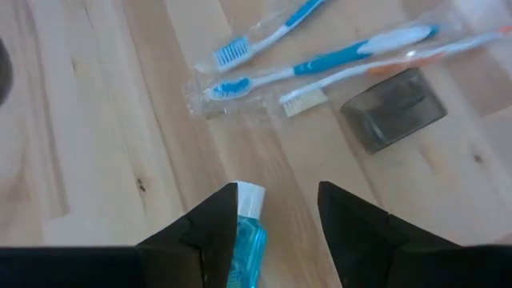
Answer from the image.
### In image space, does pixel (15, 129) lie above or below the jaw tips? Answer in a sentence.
Pixel (15, 129) appears above the jaw tips in the image.

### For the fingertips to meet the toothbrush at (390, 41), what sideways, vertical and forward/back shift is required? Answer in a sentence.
In gripper coordinates, the offset from the fingertips to the toothbrush at (390, 41) is 91 millimeters right, 64 millimeters up and 116 millimeters forward.

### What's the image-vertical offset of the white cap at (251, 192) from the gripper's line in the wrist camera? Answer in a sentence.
Aligning the fingers with the white cap at (251, 192), as seen in the wrist camera, takes a vertical move of 31 millimeters down.

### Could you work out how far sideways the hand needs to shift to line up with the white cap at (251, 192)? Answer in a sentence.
The left/right gap between the gripper fingers and the white cap at (251, 192) measures 14 millimeters left.

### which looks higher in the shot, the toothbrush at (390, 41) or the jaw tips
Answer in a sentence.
The toothbrush at (390, 41) is higher in the shot.

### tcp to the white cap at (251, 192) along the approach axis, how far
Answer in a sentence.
The gripper's remaining advance to be level with the white cap at (251, 192) is 53 millimeters.

